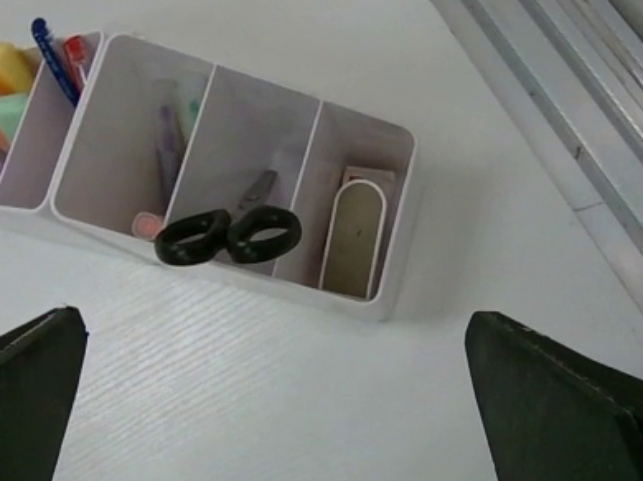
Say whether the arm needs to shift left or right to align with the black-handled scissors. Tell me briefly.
Left for the black-handled scissors.

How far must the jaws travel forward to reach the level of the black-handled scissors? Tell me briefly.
Estimated 94 mm.

